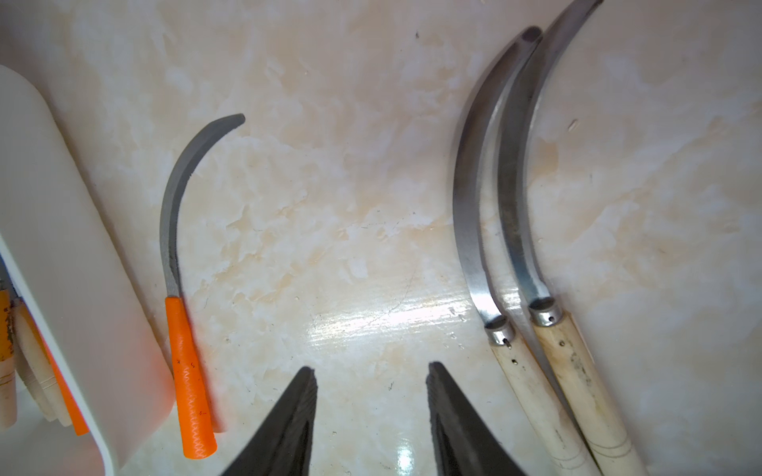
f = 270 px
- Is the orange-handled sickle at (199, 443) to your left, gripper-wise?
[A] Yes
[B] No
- [A] Yes
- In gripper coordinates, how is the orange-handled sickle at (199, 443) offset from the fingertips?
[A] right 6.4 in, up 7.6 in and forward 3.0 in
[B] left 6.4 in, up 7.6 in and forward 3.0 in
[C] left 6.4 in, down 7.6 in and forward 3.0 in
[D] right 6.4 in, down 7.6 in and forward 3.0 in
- [C] left 6.4 in, down 7.6 in and forward 3.0 in
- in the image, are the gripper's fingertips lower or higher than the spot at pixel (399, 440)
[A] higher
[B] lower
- [A] higher
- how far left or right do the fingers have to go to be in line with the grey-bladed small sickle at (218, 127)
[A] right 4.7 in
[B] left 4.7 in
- [B] left 4.7 in
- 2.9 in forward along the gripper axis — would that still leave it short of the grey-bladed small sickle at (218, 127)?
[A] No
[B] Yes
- [B] Yes
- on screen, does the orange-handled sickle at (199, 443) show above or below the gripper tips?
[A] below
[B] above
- [A] below
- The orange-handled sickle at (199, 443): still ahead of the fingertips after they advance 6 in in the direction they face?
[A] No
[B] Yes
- [A] No
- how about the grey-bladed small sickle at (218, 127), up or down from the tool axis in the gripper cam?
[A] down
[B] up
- [B] up
